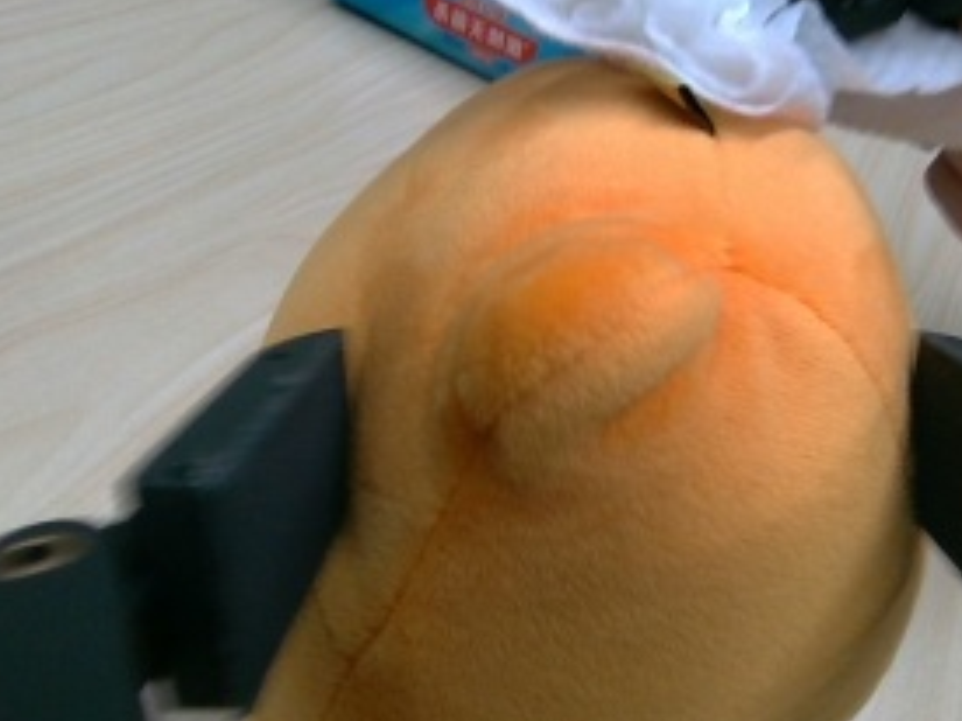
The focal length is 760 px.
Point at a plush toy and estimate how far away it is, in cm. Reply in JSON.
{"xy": [624, 565], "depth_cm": 7.5}
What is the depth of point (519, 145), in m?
0.09
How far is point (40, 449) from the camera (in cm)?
16.8
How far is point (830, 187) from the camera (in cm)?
9.0
